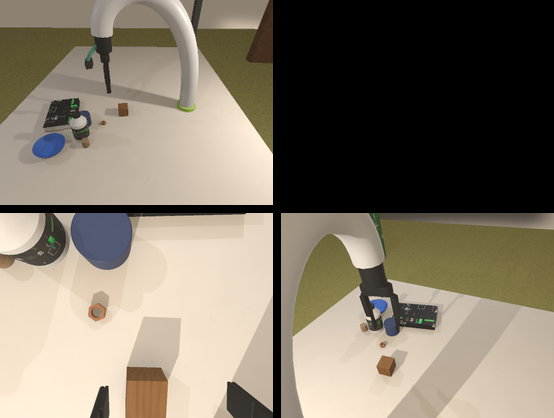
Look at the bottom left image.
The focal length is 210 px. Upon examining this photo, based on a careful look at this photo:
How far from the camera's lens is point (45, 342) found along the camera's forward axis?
0.837 feet

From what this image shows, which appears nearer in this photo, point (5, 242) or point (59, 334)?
point (5, 242)

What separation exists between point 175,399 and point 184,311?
0.382ft

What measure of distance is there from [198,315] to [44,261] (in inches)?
7.51

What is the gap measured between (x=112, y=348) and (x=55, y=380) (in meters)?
0.08

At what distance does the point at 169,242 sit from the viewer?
9.96 inches

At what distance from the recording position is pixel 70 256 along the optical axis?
24.8 centimetres

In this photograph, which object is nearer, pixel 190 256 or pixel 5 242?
pixel 5 242

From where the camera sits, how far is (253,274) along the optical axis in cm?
26.2

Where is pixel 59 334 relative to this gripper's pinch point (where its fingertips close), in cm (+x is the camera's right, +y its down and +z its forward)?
(-11.3, -2.4, 13.7)

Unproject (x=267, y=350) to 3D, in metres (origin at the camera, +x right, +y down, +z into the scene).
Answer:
(0.174, 0.047, 0.272)

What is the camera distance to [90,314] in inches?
9.65

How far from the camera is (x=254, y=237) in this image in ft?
0.85

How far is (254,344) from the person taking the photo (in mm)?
270

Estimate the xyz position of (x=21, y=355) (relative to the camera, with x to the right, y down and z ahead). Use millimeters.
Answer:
(-142, 50, 255)

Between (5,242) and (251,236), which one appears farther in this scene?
(251,236)

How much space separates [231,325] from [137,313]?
0.12 m

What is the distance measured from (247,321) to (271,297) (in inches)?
1.71

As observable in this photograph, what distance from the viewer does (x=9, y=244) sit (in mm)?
157

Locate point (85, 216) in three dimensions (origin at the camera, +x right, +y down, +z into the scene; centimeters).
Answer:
(-4.8, -9.3, 19.3)

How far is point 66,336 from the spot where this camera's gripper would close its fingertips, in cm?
17.5

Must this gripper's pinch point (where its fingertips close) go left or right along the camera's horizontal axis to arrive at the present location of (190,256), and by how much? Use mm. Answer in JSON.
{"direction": "right", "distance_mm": 49}

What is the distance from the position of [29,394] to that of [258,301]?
0.32 meters

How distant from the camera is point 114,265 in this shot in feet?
0.74
